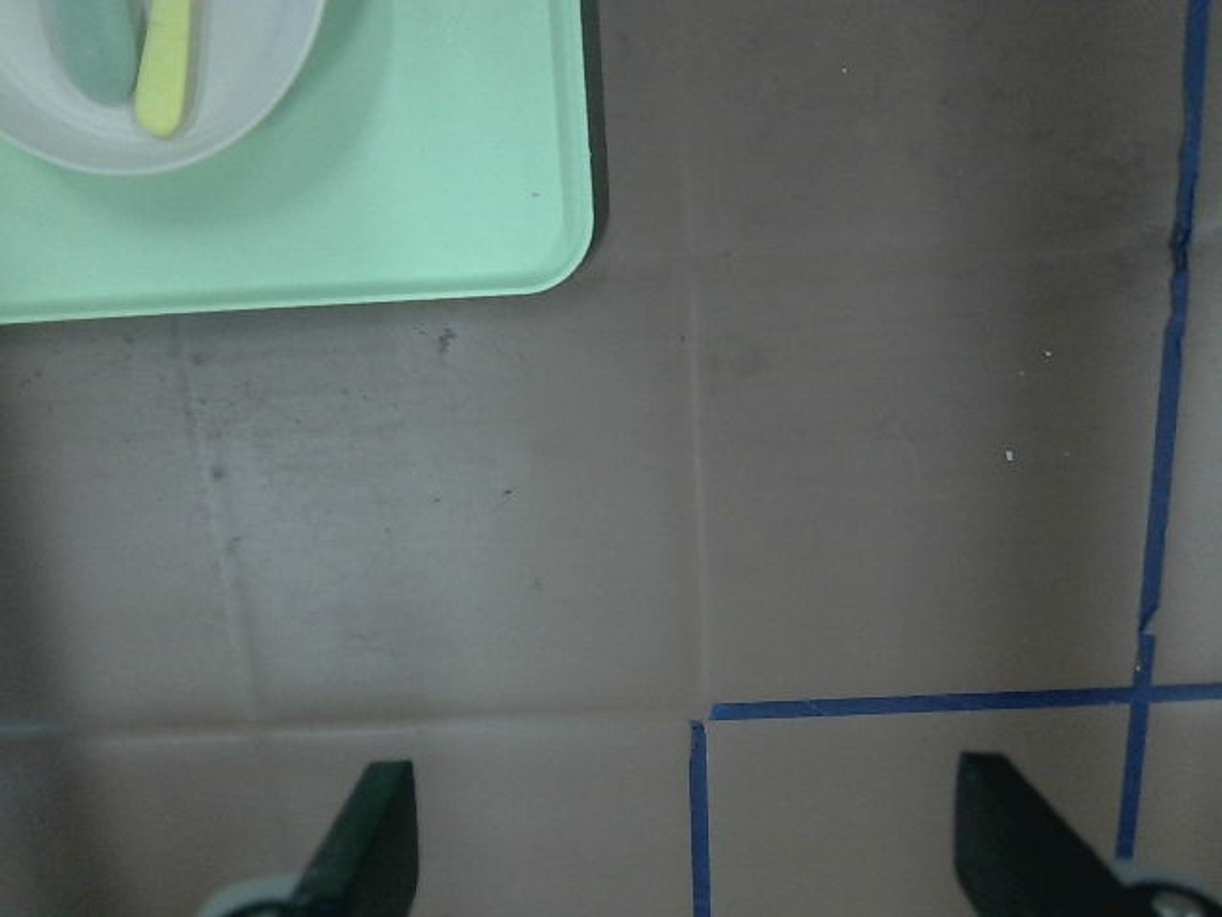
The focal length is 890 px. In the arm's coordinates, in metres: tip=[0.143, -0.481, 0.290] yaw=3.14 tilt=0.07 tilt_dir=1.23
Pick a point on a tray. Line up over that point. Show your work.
Tray: at (417, 170)
Spot straight below the gripper: (657, 476)
Error right in the image ≈ -0.109 m
Error up in the image ≈ 0.149 m
Image right, in the arm's axes = (cos(yaw), sin(yaw)) = (cos(3.14), sin(3.14)) = (-1.000, 0.002)
Image up, in the arm's axes = (-sin(yaw), cos(yaw)) = (-0.002, -1.000)
Move = error right × image right + error up × image up = -0.109 × (-1.000, 0.002) + 0.149 × (-0.002, -1.000) = (0.109, -0.149) m
Target = tip + move = (0.143, -0.481) + (0.109, -0.149) = (0.252, -0.630) m
Length of the move = √(0.109² + (-0.149)²) = 0.185 m
Lined up to begin with (within 0.02 m)? 0.185 ≥ 0.02, so no
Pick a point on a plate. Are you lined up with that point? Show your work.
Plate: at (252, 42)
Spot straight below the gripper: (657, 476)
Error right in the image ≈ -0.178 m
Error up in the image ≈ 0.205 m
Image right, in the arm's axes = (cos(yaw), sin(yaw)) = (cos(3.14), sin(3.14)) = (-1.000, 0.002)
Image up, in the arm's axes = (-sin(yaw), cos(yaw)) = (-0.002, -1.000)
Move = error right × image right + error up × image up = -0.178 × (-1.000, 0.002) + 0.205 × (-0.002, -1.000) = (0.178, -0.205) m
Target = tip + move = (0.143, -0.481) + (0.178, -0.205) = (0.321, -0.686) m
Length of the move = √(0.178² + (-0.205)²) = 0.271 m
Lined up (within 0.02 m)? 0.271 ≥ 0.02, so no
